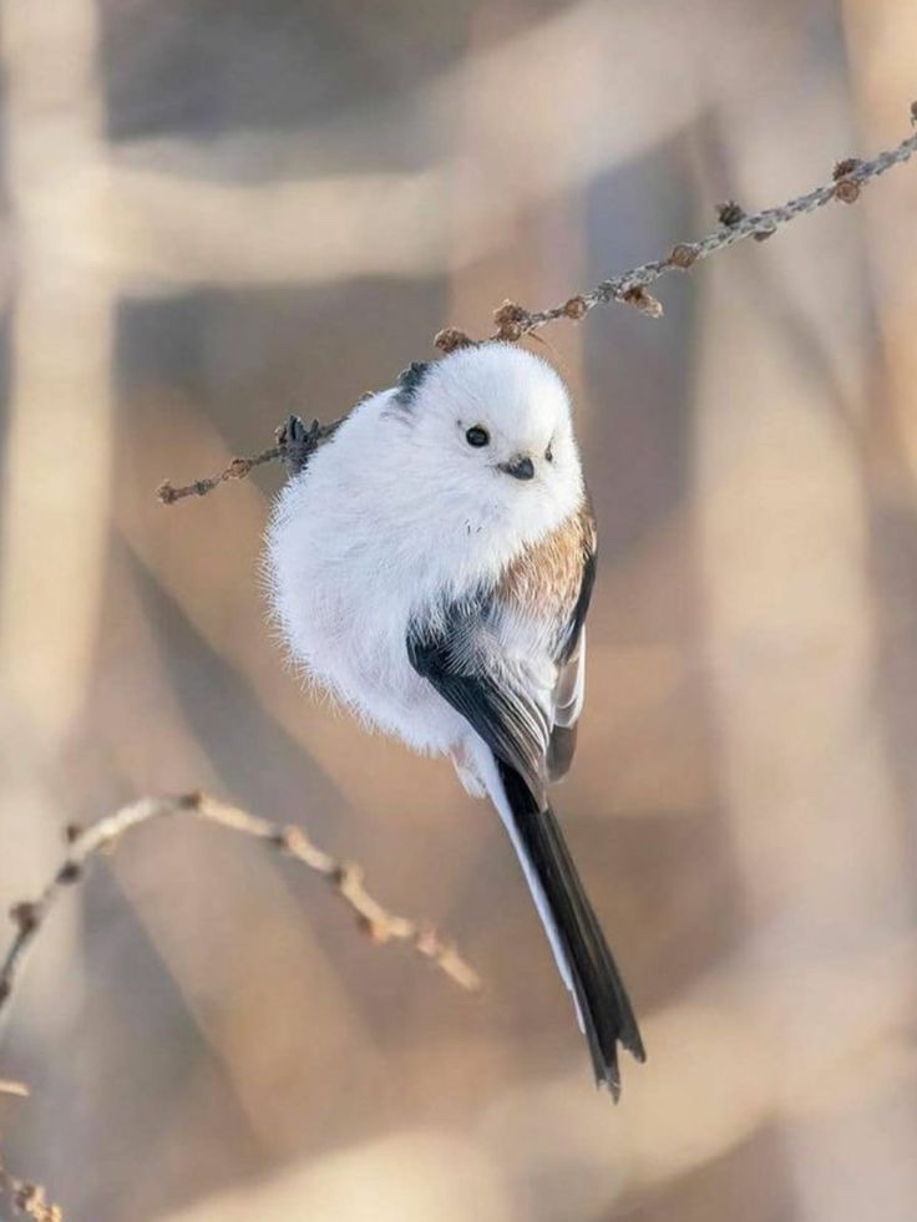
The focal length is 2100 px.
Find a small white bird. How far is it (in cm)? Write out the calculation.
Pixel: (459, 612)
Endpoints: (403, 375), (614, 1091)
Size in the image = sqrt((614 - 403)**2 + (1091 - 375)**2) = 746 px
True size ~ 13.4 cm
Depth = focal length * true size / size in the image = 2100 * 13.4 / 746 = 37.7 cm
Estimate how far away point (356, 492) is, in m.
0.380
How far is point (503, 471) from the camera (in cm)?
36.2
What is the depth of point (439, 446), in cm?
36.7
